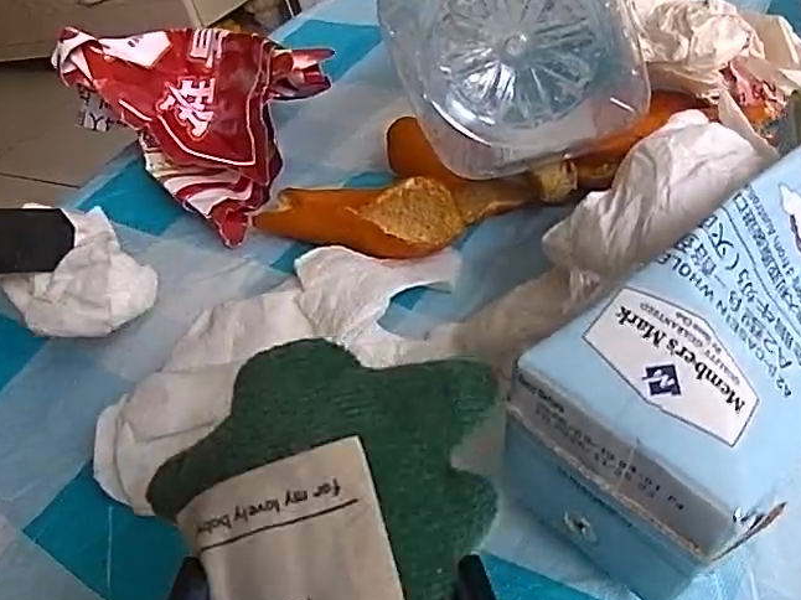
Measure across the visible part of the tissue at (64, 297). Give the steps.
True size ≈ 3.7 cm
Edge pixels: (30, 329), (121, 247)
Size in the image = √((121 - 30)² + (329 - 247)²) = 122 px
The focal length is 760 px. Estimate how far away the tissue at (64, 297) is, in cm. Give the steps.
Distance = focal length · true size / size in the image = 760 · 3.7 / 122 = 23.0 cm
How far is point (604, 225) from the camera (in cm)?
14.9
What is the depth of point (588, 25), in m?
0.152
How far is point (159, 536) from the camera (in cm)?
18.3
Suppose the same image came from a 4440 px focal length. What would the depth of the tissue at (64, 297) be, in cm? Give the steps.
Distance = focal length · true size / size in the image = 4440 · 3.7 / 122 = 134.7 cm
